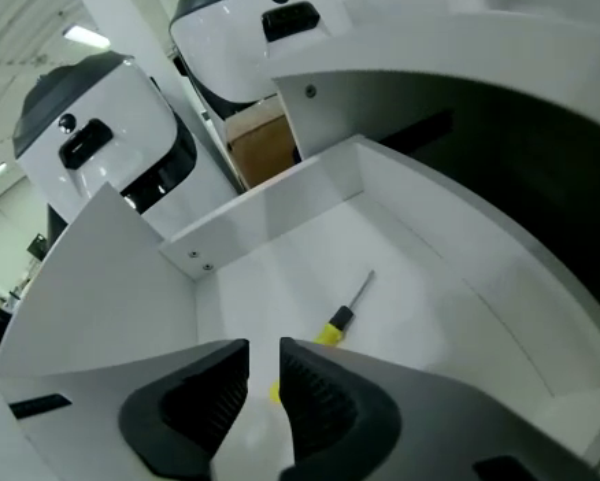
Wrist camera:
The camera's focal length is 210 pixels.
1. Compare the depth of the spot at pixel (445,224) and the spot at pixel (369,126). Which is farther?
the spot at pixel (369,126)
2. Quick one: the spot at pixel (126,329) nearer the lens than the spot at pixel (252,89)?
yes
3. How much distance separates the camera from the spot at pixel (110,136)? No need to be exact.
400 mm
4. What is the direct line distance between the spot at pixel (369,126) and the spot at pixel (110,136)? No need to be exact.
652 mm
